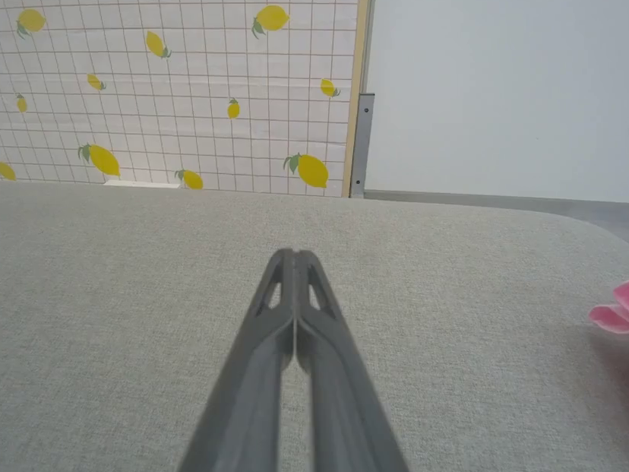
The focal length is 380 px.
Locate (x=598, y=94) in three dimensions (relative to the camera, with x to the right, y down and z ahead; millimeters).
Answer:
(741, -369, 1011)

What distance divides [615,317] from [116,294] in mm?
372

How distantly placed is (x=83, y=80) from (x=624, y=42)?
53.39 inches

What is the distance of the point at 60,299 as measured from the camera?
0.285 meters

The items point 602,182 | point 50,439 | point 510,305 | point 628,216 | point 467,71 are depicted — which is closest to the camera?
point 50,439

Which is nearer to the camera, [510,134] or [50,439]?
[50,439]

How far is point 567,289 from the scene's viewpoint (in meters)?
0.347

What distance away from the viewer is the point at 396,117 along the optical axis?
1.057 meters

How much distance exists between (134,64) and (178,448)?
930 millimetres

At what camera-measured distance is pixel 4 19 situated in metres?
0.813

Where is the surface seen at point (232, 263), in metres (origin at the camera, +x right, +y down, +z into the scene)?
(-0.074, 0.025, 0.339)

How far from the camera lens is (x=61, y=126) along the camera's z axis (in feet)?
3.127

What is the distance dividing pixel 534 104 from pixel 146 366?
3.731 feet

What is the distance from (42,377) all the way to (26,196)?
322 mm

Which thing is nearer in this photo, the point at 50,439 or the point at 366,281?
the point at 50,439

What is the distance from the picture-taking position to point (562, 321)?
1.017 ft

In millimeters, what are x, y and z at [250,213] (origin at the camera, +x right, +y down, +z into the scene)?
(-74, -26, 431)

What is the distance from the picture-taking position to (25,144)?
985 millimetres

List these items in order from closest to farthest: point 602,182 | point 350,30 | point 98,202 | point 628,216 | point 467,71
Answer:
point 98,202, point 350,30, point 467,71, point 602,182, point 628,216

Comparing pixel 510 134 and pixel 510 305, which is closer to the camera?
pixel 510 305

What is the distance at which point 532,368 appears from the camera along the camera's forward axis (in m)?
0.266

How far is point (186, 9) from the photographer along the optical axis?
2.626 feet

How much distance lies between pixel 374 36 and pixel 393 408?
0.947 metres
